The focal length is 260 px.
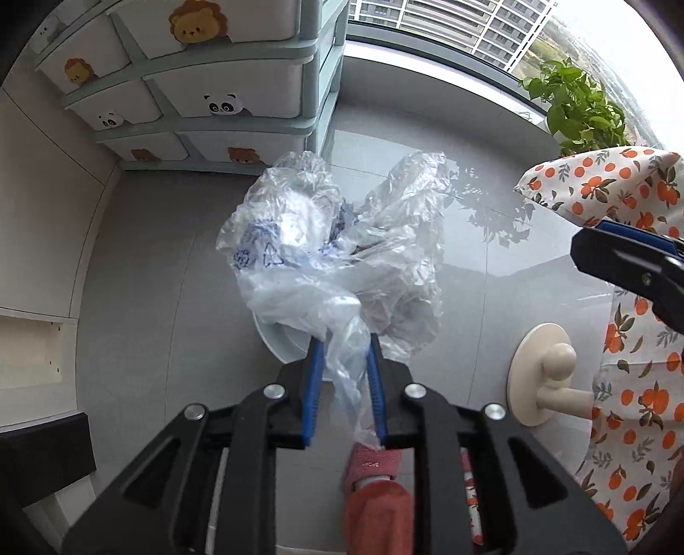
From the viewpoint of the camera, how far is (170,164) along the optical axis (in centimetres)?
56.6

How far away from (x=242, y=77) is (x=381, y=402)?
1.445 ft

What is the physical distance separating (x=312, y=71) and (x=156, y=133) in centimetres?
39.2

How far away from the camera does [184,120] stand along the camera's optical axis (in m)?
0.392

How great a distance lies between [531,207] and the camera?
0.728m

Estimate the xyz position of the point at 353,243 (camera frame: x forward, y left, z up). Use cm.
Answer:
(13.0, -0.5, 1.7)

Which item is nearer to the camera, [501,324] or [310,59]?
[310,59]

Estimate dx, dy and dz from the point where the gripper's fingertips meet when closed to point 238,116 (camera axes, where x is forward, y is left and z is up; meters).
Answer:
(0.265, 0.198, 0.337)

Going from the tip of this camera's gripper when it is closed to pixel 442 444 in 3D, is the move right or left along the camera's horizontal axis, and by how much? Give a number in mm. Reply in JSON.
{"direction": "right", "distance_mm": 25}

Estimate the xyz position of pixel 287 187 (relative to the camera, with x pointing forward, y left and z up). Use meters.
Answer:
(0.130, 0.030, 0.048)

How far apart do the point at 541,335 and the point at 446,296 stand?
0.360 m

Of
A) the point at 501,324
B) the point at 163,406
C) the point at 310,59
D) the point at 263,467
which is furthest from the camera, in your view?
the point at 501,324

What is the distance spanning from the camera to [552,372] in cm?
54.4

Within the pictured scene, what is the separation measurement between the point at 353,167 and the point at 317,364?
0.667m

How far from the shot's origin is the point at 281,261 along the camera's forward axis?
0.107m

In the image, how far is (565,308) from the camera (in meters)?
0.671

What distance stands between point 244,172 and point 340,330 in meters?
0.611

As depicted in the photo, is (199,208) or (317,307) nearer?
(317,307)

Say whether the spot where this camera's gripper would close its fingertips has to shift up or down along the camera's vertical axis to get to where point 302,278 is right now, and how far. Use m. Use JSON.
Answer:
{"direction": "up", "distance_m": 0.035}

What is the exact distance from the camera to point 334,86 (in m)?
0.618

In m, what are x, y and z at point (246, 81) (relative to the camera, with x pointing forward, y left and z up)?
(0.301, 0.151, 0.304)

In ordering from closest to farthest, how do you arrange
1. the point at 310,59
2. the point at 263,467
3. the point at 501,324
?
the point at 263,467, the point at 310,59, the point at 501,324

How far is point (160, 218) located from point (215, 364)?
1.397 feet

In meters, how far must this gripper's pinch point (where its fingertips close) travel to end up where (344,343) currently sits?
0.034

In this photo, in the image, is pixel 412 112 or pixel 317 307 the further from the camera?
pixel 412 112

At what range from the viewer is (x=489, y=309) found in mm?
634

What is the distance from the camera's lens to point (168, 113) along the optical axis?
0.382 m
